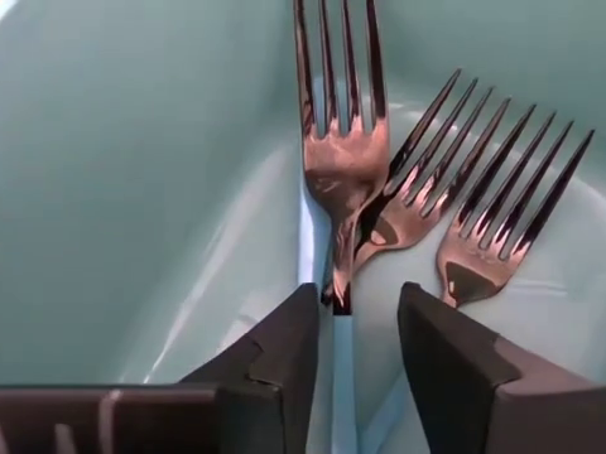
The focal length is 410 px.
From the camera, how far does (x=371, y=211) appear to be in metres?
0.112

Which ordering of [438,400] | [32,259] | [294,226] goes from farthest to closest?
1. [294,226]
2. [32,259]
3. [438,400]

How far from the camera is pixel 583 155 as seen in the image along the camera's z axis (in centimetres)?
10.9

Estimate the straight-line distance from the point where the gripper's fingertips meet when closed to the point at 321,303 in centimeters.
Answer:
1.2

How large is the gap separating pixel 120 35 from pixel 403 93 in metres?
0.078

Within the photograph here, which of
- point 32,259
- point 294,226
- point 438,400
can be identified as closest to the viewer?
point 438,400

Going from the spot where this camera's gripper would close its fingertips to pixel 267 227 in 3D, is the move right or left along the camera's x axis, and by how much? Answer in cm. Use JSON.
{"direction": "left", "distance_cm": 2.7}

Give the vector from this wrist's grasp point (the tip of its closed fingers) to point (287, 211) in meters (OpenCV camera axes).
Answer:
(-0.021, -0.024, 0.015)

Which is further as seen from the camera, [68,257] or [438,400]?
[68,257]

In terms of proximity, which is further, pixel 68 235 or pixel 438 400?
pixel 68 235

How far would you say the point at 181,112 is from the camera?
0.106 m

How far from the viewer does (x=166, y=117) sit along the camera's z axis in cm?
10.3

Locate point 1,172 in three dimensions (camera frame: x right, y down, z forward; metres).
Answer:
(-0.063, -0.011, 0.088)

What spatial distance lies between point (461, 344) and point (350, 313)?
0.114 ft

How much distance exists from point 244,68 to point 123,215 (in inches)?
1.99

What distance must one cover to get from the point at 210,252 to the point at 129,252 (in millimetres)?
22

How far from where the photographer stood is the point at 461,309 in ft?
0.349

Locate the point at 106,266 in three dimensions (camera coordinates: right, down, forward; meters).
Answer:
(-0.052, 0.011, 0.110)

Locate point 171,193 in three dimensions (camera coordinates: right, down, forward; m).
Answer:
(-0.036, -0.009, 0.114)

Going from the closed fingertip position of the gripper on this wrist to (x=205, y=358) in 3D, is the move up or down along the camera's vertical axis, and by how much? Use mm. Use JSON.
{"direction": "down", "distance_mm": 18}

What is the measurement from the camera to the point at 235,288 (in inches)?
4.74

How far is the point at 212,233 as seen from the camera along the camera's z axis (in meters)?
0.126

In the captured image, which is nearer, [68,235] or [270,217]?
[68,235]

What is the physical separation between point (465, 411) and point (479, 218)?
55mm

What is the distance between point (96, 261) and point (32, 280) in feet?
0.047

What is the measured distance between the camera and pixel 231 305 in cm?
11.9

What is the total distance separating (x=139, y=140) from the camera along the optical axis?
0.332 ft
